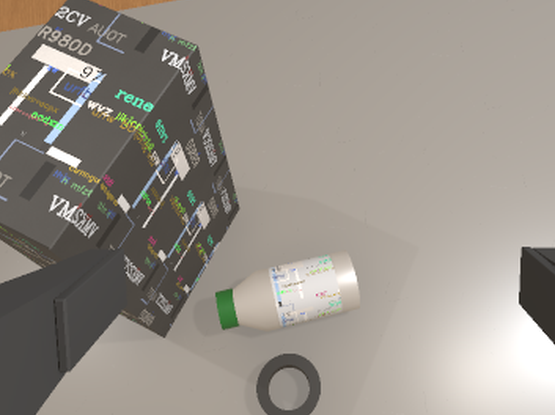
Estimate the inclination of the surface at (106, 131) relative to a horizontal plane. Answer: 0 degrees
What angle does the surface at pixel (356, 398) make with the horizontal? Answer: 0 degrees
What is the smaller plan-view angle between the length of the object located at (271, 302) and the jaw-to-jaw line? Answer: 14 degrees
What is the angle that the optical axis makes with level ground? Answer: 68 degrees
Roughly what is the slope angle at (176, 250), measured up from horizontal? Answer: 90 degrees
